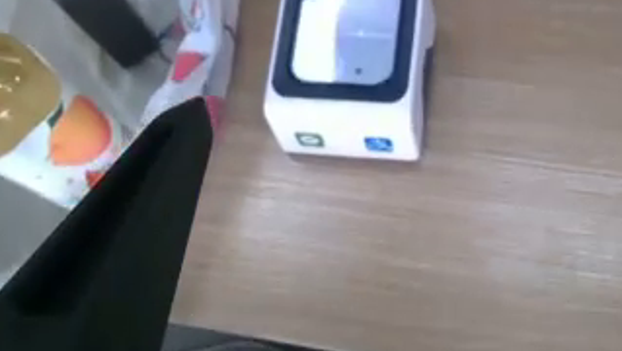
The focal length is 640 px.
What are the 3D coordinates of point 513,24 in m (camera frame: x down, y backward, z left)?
(-0.108, -0.437, -0.145)

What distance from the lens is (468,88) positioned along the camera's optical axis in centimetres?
42.6

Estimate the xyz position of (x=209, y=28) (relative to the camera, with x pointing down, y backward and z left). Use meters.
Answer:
(-0.091, -0.403, 0.061)

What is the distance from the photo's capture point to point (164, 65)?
19.29 inches

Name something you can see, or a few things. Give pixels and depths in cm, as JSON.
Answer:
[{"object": "scanner", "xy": [351, 63], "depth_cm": 38.6}]

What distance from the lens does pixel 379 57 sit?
38.2 cm

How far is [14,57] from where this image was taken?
0.333 metres

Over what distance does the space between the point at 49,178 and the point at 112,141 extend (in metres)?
0.040

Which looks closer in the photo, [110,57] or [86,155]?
[86,155]

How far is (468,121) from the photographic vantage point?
1.368 ft

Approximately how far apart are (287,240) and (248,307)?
0.047m

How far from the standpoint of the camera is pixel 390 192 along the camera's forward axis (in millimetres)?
413

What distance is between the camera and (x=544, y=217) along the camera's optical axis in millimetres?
381

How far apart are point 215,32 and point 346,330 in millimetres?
201

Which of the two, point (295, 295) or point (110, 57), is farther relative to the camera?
point (110, 57)

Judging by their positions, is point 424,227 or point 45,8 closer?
point 424,227

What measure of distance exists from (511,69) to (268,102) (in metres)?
0.168

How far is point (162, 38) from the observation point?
499 millimetres
